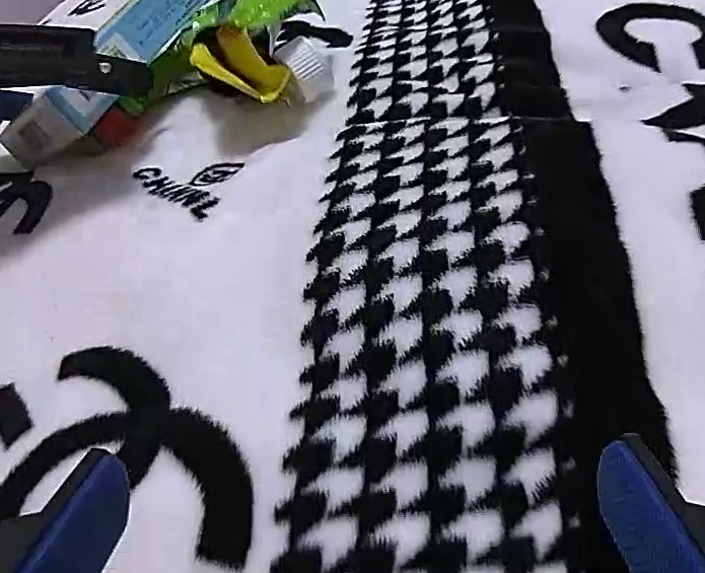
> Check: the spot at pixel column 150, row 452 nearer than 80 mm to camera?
no
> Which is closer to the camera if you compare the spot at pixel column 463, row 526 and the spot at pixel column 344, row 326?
the spot at pixel column 463, row 526
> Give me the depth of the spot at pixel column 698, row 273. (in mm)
168 mm
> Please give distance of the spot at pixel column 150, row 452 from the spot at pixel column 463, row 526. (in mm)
91 mm
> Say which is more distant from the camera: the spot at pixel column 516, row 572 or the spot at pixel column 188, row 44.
the spot at pixel column 188, row 44
